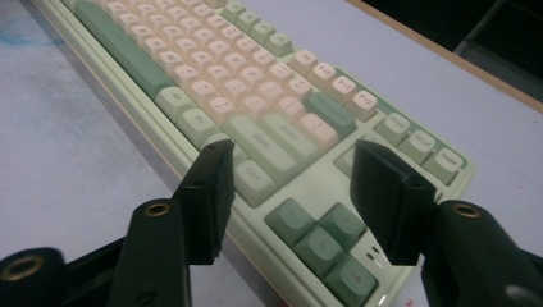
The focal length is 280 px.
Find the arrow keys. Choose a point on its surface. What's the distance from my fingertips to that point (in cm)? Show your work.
Where the fingertips would meet: at (292, 169), depth: about 11.2 cm
Arrow keys: at (320, 241), depth: about 12.8 cm
Forward = object depth - fingertip depth = 12.8 - 11.2 = 1.6 cm
Right of the fingertips: about 1.4 cm
Down from the fingertips: about 3.4 cm
Total distance = sqrt(forward^2 + right^2 + down^2) = sqrt(1.6^2 + 1.4^2 + 3.4^2) = 4.0 cm
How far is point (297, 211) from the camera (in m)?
0.14
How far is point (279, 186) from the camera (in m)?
0.15
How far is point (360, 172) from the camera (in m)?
0.10
